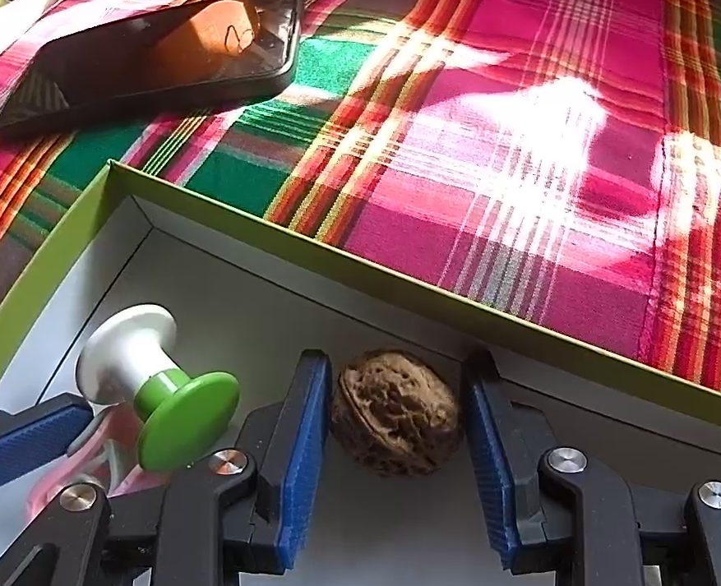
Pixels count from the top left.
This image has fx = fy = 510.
> In this picture, how far from the camera is the point at (526,328)? [cm] No need to be exact.
Along the camera's viewing axis, the point at (526,328) is 11 cm out.
> Which object has the greater depth, the point at (663,437) or the point at (498,43)?
Out of the point at (663,437) and the point at (498,43), the one further from the camera is the point at (498,43).
> How far off is the point at (206,164) from whoever took this picture? [cm] No need to be exact.
The image puts the point at (206,164) at a depth of 18 cm.
> What's the distance to the point at (404,528) from the camera position? [cm] No need to be exact.
The point at (404,528) sits 12 cm from the camera.
> i need the depth for the point at (684,274)
[cm] No need to be exact.
The range from the camera to the point at (684,274) is 14 cm.
> Are the camera and the point at (171,307) more than 7.2 cm apart? Answer yes or no.
Yes.
